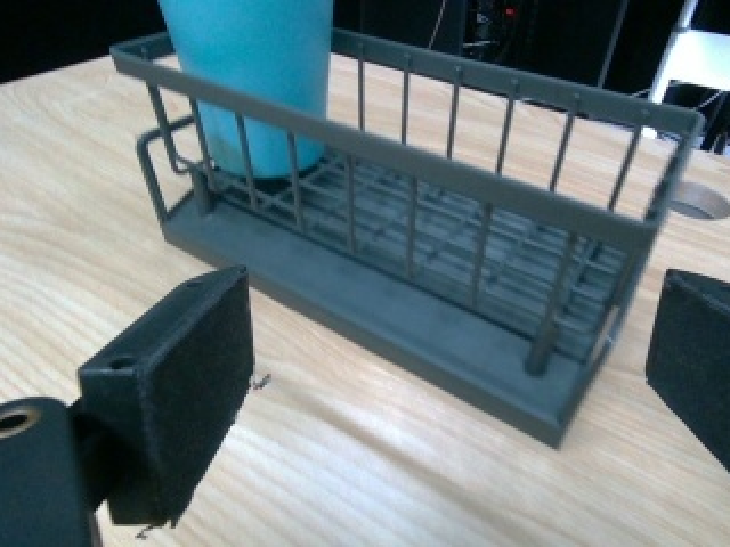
Would the rack go between two walls 6 centimetres apart? Answer yes or no.
No
Who's farther from the camera here, the teal cup or the rack?
The rack
